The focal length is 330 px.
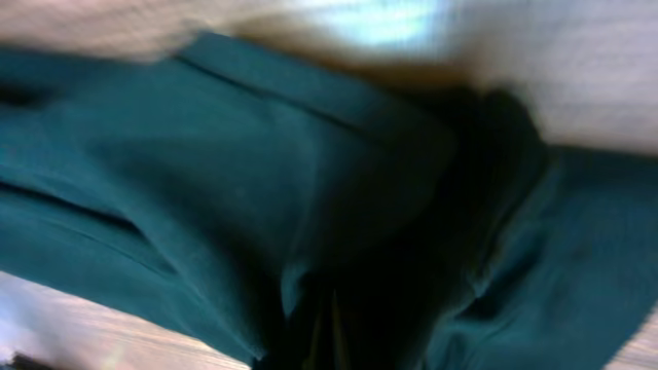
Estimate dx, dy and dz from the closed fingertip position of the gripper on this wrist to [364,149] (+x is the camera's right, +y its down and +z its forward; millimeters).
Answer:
(17, -50, 55)

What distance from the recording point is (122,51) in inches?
6.72

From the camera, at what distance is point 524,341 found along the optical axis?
17.2 cm

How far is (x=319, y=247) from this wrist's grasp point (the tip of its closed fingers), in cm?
8.5

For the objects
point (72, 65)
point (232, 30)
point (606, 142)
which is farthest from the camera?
point (72, 65)

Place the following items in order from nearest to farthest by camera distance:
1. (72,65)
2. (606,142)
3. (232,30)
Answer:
(606,142)
(232,30)
(72,65)

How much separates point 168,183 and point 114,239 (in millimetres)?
88

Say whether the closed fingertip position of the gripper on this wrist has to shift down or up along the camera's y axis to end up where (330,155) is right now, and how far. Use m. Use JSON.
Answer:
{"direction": "up", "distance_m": 0.048}

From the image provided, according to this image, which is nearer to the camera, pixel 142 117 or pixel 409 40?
pixel 409 40

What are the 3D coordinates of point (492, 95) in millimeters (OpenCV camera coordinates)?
(64, -34, 128)

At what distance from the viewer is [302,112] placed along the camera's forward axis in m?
0.151

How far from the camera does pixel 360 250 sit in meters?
0.173

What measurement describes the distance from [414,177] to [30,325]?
1.720 ft

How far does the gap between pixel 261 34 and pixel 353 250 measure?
0.112m

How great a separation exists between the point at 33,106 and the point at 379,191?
0.227 meters

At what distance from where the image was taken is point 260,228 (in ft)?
0.651

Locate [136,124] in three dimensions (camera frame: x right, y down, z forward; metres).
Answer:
(-0.109, -0.034, 0.191)

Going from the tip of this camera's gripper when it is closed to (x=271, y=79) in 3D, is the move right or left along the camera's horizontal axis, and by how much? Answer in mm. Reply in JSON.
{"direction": "left", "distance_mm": 24}

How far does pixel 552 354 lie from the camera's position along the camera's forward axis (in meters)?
0.173

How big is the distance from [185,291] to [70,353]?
0.311 m

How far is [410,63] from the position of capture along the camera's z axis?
131 mm

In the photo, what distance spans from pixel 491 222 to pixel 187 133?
0.159m

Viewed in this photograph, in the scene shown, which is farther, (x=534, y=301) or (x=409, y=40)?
(x=534, y=301)

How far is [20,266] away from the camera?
12.60 inches

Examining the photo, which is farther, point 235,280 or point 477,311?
point 235,280

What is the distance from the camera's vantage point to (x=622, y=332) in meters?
0.155

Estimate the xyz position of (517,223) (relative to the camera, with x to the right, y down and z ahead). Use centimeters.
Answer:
(8.0, 1.7, 13.9)
